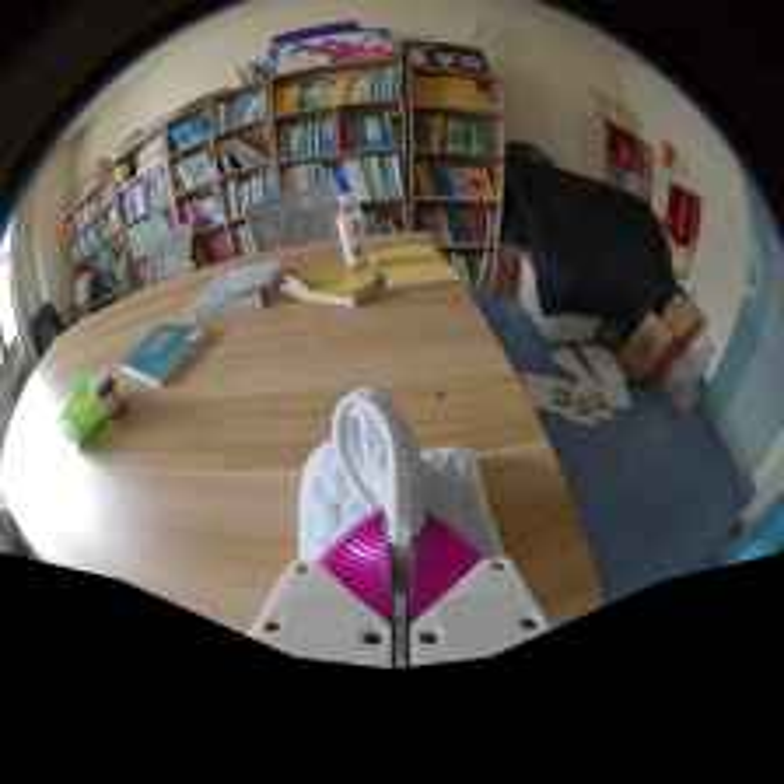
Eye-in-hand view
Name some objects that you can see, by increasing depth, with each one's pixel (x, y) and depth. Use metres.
1. teal book: [166, 348], 0.543 m
2. white bottle: [348, 218], 0.631 m
3. gray book: [243, 288], 0.650 m
4. yellow book: [323, 285], 0.667 m
5. yellow book: [411, 267], 0.728 m
6. gray chair: [302, 215], 1.348 m
7. black cloth: [600, 250], 1.381 m
8. gray chair: [169, 257], 1.599 m
9. wooden bookshelf: [397, 211], 1.782 m

